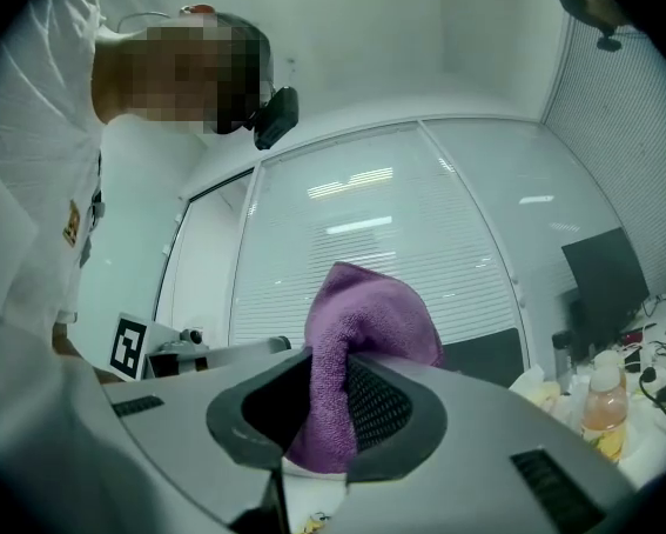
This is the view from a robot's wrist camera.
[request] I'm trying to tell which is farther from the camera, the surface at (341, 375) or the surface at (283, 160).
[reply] The surface at (283, 160)
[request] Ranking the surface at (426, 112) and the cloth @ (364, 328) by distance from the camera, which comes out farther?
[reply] The surface at (426, 112)
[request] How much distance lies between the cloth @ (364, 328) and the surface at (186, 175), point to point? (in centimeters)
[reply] 255.0 centimeters
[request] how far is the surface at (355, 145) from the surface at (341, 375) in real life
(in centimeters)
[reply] 138.6 centimeters
